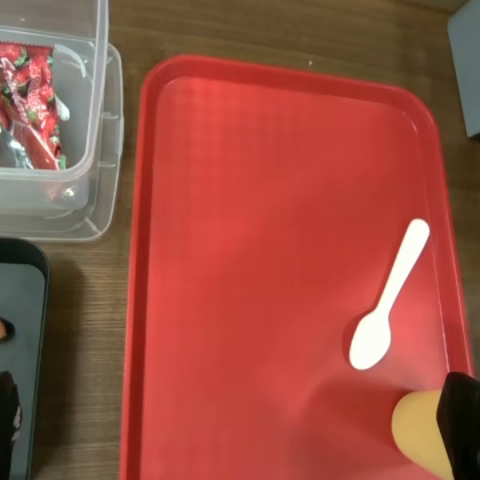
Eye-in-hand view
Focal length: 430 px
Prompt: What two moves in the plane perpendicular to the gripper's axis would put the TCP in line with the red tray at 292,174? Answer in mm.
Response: Right by 56mm / down by 50mm

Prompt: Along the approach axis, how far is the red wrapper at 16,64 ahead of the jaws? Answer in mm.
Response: Roughly 287mm

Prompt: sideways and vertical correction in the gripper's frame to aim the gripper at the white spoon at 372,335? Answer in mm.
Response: Right by 122mm / down by 166mm

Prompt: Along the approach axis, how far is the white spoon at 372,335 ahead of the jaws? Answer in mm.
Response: Roughly 231mm

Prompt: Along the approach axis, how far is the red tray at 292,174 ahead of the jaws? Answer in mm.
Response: Roughly 321mm

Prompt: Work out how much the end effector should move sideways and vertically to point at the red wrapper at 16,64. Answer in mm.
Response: Left by 167mm / up by 49mm

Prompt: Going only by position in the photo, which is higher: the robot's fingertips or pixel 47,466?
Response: The robot's fingertips

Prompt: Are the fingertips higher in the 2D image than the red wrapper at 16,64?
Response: No

